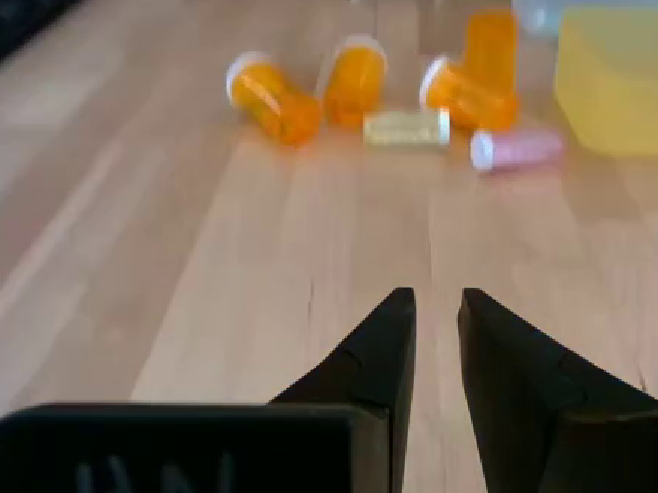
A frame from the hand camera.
Input: Trading the positions of the white cap at [482, 142] and the orange bottle at [278, 105], which of them, the white cap at [482, 142] or the orange bottle at [278, 105], moves to the right? Return JSON.
Output: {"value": "the orange bottle"}
Input: If the image were flipped horizontally, which would be further left, the white cap at [482, 142] or the orange bottle at [278, 105]? Return JSON.
Output: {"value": "the white cap"}
Input: Bucketing x into two bins where bin 0 is the right half, which does the pink bottle at [521, 148] fall in, column 1 or column 0? Return JSON.
Output: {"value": "column 0"}
